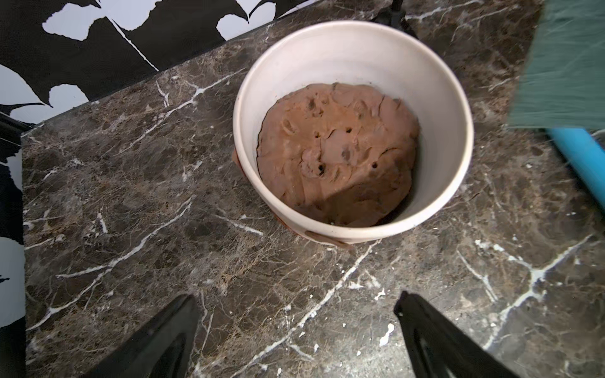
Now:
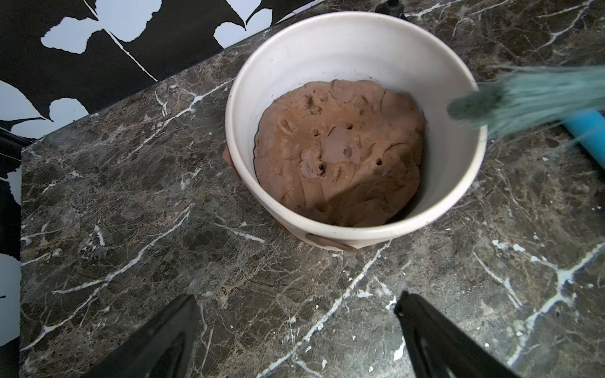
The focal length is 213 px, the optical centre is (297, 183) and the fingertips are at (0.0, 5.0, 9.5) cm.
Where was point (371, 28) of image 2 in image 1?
[373, 39]
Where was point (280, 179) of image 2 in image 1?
[282, 177]
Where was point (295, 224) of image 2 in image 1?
[295, 221]
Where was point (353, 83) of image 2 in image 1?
[354, 87]
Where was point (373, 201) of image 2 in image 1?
[367, 201]
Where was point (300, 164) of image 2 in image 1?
[301, 164]
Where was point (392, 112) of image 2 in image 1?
[389, 118]
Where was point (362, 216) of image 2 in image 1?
[357, 215]
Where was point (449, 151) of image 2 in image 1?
[440, 156]
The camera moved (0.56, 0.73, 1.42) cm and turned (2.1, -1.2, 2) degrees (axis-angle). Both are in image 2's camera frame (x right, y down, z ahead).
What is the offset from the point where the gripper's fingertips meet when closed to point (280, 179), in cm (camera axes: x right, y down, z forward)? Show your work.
Match in image 1: (282, 177)
Lens distortion: small
Corrected for the turn = (282, 177) rotated by (-2.1, 1.2, -2) degrees = (286, 185)
Shift in x = 286 − 280 = 6 px, too small to triangulate
Depth by eye ≈ 21.7 cm
Right of the camera = (x − centre x) × depth ÷ focal length = (280 − 297) × 21.7 ÷ 213 = -1.7 cm
Down from the camera = (y − centre y) × depth ÷ focal length = (179 − 183) × 21.7 ÷ 213 = -0.4 cm
Offset = (right, down, depth) − fingertips = (-1.7, -0.4, 21.7) − (0.0, 5.0, 9.5) = (-1.7, -5.4, 12.2) cm
Is that point where the fingertips would close? no
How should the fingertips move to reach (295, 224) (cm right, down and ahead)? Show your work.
Match in image 1: (295, 221)
Lens distortion: small
Corrected for the turn = (295, 221) rotated by (-2.1, 1.2, -2) degrees = (301, 229)
Shift in x = 301 − 295 = 6 px, too small to triangulate
Depth by eye ≈ 14.2 cm
Right of the camera = (x − centre x) × depth ÷ focal length = (295 − 297) × 14.2 ÷ 213 = -0.1 cm
Down from the camera = (y − centre y) × depth ÷ focal length = (224 − 183) × 14.2 ÷ 213 = 2.7 cm
Offset = (right, down, depth) − fingertips = (-0.1, 2.7, 14.2) − (0.0, 5.0, 9.5) = (-0.1, -2.3, 4.7) cm
Is that point where the fingertips would close? no
